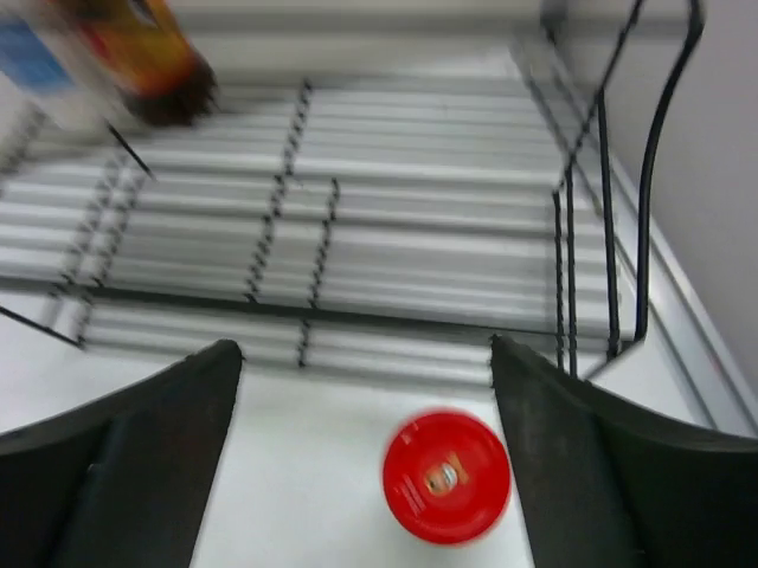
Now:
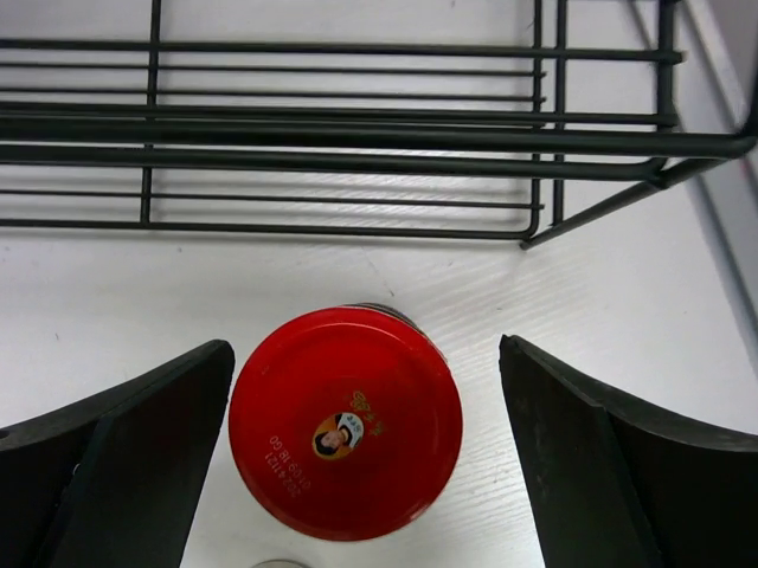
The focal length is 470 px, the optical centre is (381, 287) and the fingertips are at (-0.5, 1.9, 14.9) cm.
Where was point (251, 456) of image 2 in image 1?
[393, 489]
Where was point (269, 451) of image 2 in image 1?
[404, 488]
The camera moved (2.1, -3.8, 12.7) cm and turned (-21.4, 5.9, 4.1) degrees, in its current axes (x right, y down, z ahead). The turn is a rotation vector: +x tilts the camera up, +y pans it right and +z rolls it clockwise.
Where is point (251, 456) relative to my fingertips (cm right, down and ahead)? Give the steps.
Match in image 1: (393, 489)
Lens distortion: small
Corrected for the turn = (393, 489) rotated by (21.4, -5.9, -4.1) degrees = (352, 303)
Parallax in y = 303 - 456 = -153 px
Pixels from centre = 303 - 287 = 16 px
Depth = (focal length * move down - pixels from centre * move ahead) / parallax = (470 * (-3.8) - 16 * 12.7) / (-153) = (-1786 - 203.2) / (-153) = -1989.2 / (-153) = 13.0 cm
Right of the camera = (x - centre x) * depth / focal length = (251 - 381) * 13.0 / 470 = -3.6 cm
Down from the camera = (y - centre y) * depth / focal length = (456 - 287) * 13.0 / 470 = 4.7 cm
Offset = (right, down, depth) - fingertips = (-3.6, 4.7, 13.0) - (-0.5, 1.9, 14.9) = (-3.1, 2.8, -1.9) cm
Is that point where the fingertips would close? maybe
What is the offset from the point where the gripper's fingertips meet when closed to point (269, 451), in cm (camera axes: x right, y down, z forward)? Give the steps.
Match in image 1: (404, 488)
Lens distortion: small
Corrected for the turn = (404, 488) rotated by (21.4, -5.9, -4.1) degrees = (362, 301)
Parallax in y = 301 - 451 = -150 px
Pixels from centre = 301 - 287 = 14 px
Depth = (focal length * move down - pixels from centre * move ahead) / parallax = (470 * (-3.8) - 14 * 12.7) / (-150) = (-1786 - 177.8) / (-150) = -1963.8 / (-150) = 13.1 cm
Right of the camera = (x - centre x) * depth / focal length = (269 - 381) * 13.1 / 470 = -3.1 cm
Down from the camera = (y - centre y) * depth / focal length = (451 - 287) * 13.1 / 470 = 4.6 cm
Offset = (right, down, depth) - fingertips = (-3.1, 4.6, 13.1) - (-0.5, 1.9, 14.9) = (-2.6, 2.7, -1.8) cm
Is that point where the fingertips would close? maybe
